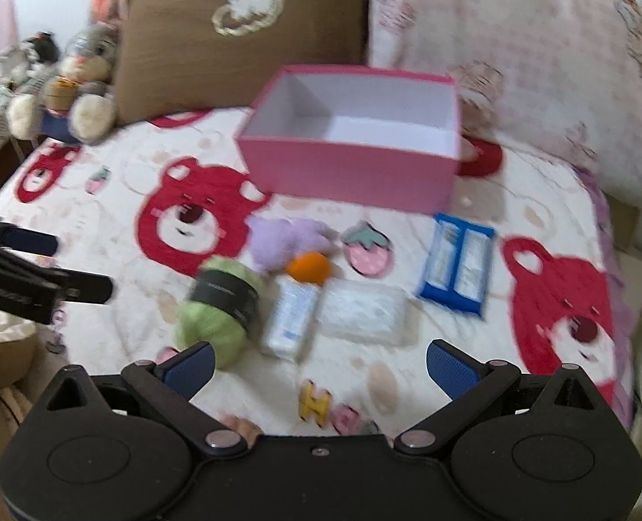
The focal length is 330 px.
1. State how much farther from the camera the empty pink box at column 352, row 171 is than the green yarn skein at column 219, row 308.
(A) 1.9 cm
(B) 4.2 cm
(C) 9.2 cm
(C)
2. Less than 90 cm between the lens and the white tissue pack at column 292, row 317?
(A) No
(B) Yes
(B)
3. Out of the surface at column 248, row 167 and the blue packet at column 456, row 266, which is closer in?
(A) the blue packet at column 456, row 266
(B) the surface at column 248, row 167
(A)
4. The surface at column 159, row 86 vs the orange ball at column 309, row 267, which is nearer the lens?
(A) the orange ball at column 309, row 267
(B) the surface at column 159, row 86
(A)
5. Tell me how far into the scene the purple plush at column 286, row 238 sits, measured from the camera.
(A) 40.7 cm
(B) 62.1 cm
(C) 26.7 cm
(A)
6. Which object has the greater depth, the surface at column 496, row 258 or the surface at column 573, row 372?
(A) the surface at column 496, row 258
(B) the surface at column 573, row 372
(A)
